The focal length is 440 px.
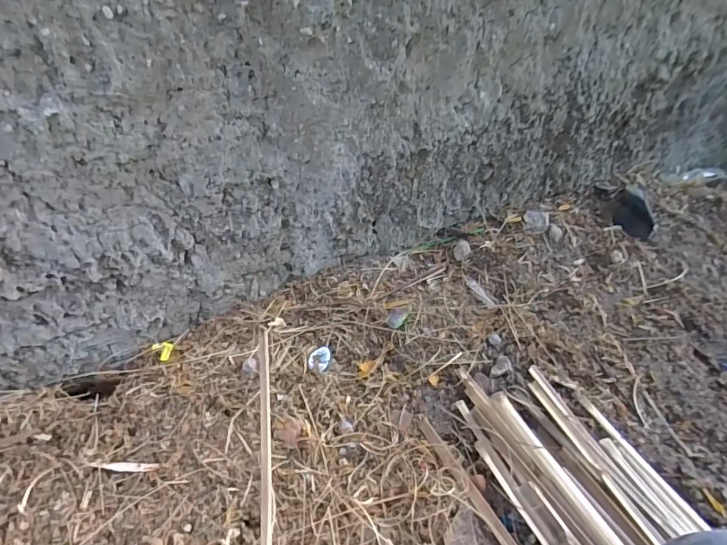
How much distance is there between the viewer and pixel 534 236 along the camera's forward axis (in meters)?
1.29

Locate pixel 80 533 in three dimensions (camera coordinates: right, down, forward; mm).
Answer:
(-475, 439, 737)

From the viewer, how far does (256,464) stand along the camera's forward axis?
2.753 ft

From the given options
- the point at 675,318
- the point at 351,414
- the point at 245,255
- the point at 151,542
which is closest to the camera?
the point at 151,542

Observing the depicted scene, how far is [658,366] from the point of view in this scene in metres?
1.01

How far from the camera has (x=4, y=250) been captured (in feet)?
2.50

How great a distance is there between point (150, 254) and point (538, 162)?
3.515 ft

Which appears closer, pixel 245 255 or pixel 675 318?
pixel 245 255

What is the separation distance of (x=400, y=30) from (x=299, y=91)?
0.768 feet

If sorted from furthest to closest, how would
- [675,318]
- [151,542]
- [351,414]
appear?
[675,318]
[351,414]
[151,542]

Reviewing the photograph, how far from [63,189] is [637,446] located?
1.16m

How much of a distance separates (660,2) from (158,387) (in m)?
1.61

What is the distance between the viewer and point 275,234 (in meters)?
1.00

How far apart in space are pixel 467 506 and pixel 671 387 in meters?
0.56

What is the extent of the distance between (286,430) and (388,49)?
0.78 metres

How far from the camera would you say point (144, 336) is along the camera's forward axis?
99.9 centimetres

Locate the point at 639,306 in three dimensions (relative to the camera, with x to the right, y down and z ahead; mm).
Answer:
(749, 92, 1187)

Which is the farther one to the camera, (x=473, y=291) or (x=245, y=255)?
(x=473, y=291)

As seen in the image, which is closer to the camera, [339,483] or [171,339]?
[339,483]

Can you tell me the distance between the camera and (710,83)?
155.6 centimetres

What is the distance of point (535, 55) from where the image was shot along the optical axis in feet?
3.54

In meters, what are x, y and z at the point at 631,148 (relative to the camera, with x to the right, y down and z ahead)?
(0.926, -0.427, 1.513)

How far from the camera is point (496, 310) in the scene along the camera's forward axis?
44.10 inches
